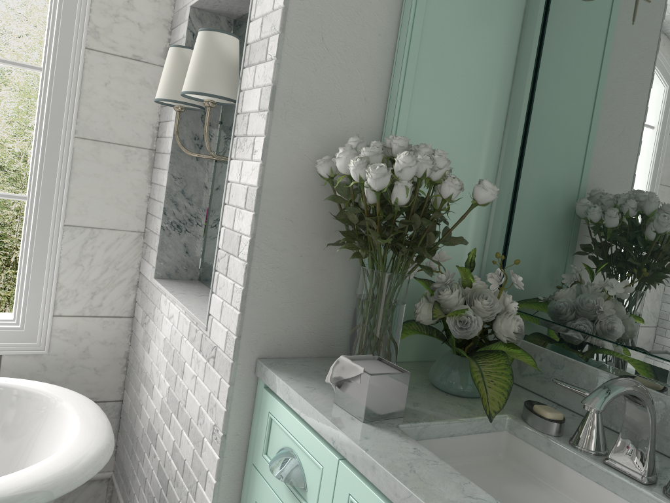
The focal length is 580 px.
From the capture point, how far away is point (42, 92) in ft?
7.59

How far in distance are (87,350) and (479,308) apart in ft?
5.95

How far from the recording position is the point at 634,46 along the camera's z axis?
1.50m

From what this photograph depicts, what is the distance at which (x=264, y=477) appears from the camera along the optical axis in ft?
4.91

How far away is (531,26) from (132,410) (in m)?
2.12

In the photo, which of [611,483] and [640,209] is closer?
[611,483]

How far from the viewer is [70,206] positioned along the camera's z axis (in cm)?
241

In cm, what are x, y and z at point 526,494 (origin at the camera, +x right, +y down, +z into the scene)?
(42, 59, 127)

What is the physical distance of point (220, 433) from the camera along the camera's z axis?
5.15 ft

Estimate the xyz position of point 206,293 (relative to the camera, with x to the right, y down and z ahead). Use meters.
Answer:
(-0.49, 0.25, 2.20)

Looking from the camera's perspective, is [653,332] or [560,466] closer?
[560,466]

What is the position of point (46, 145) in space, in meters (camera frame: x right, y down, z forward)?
(-1.16, -0.33, 2.34)

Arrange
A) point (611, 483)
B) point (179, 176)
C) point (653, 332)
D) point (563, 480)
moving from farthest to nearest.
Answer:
point (179, 176)
point (653, 332)
point (563, 480)
point (611, 483)

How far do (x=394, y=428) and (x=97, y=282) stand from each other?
5.64 feet

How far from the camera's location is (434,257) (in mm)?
1609

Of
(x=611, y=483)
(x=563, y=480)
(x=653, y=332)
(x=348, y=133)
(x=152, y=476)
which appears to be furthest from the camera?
(x=152, y=476)

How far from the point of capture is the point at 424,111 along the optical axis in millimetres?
1682

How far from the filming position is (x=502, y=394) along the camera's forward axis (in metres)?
1.36

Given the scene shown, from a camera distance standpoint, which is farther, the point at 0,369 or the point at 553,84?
the point at 0,369

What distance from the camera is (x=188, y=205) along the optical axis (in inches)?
93.4

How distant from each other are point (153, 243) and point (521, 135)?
1.52 m

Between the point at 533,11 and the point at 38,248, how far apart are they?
6.75ft

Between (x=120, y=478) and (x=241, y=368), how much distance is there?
136cm
